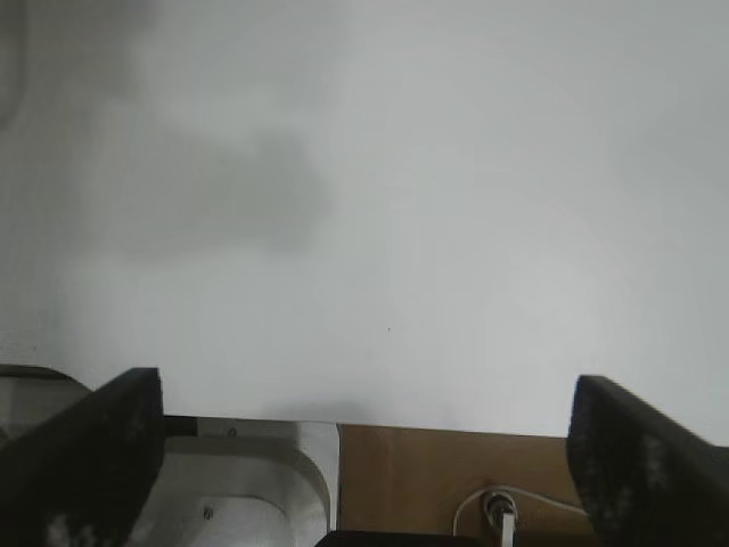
Measure the surface at column 213, row 107 to the surface at column 132, row 82, straight line. (in millimetres) Number only.
43
Compute the depth of the surface at column 521, row 361 in camera coordinates. (in millimetres) Number only.
316
How far apart are the surface at column 581, row 301 and the surface at column 107, row 300 in real space, point to point (millimetres)? Number only.
252
What's the distance to the surface at column 581, row 301 from the camera position (millimetres)? Number only.
313
Compute the depth of the surface at column 213, row 107 in camera coordinates. (in millimetres) Number only.
304
Give an estimate of the distance between the surface at column 521, row 361 and the surface at column 386, row 295. (in millimetres) Number only.
81
Guess how far the surface at column 107, row 300 is from the lens. (in millimetres) Number only.
312
What's the range from the camera to the surface at column 386, row 295 (millimetres)? Number only.
312
